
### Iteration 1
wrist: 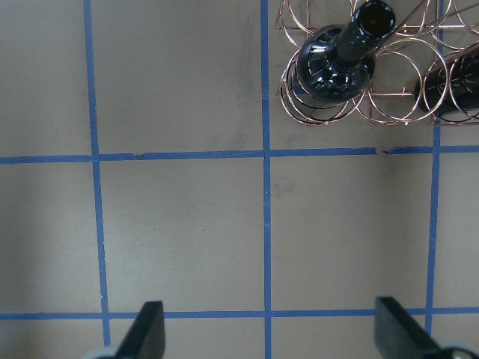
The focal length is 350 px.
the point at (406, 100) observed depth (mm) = 473

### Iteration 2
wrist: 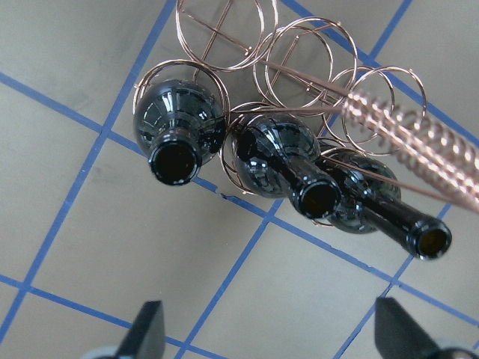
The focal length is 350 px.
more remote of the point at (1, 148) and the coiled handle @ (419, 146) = point at (1, 148)
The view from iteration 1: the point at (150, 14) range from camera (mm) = 469
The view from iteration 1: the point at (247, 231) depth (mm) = 500
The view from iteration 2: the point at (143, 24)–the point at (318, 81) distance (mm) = 216
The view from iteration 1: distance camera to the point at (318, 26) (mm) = 466
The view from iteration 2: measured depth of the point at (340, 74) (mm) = 429
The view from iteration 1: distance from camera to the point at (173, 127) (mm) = 485
